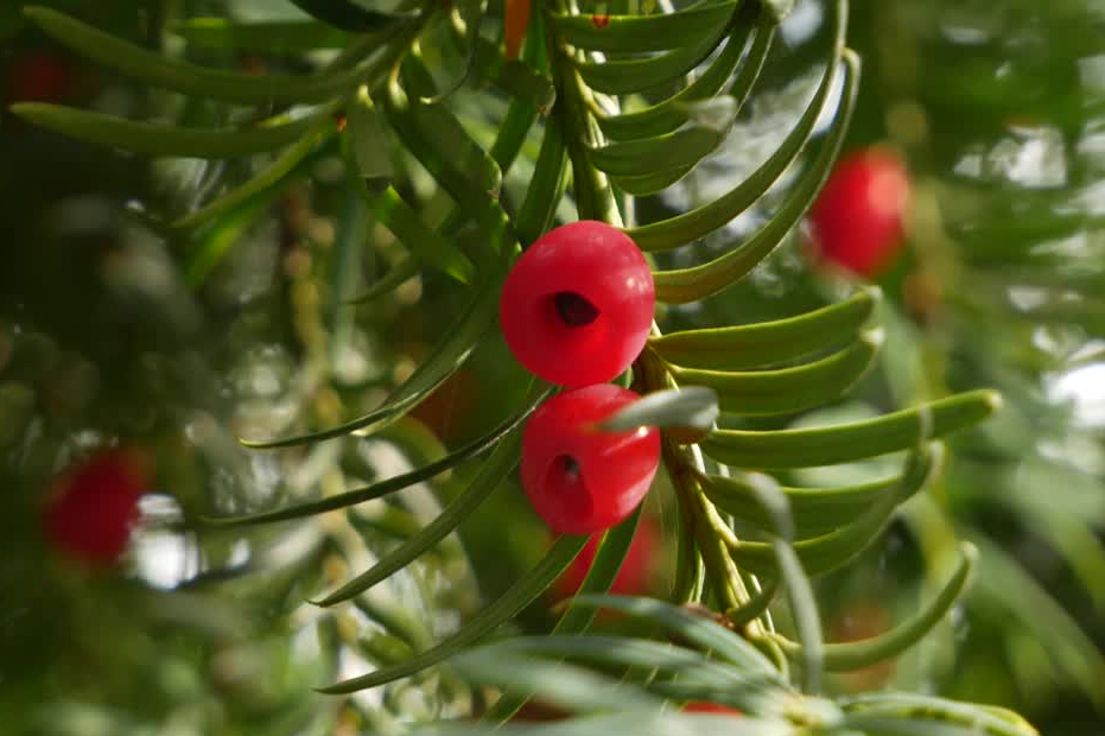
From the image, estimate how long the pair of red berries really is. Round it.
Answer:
2 cm
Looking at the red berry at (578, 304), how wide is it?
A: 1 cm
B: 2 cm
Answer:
A
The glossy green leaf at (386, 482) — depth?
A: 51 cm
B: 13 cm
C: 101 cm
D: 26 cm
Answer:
B
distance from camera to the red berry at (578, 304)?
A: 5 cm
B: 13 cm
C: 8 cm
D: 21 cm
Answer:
B
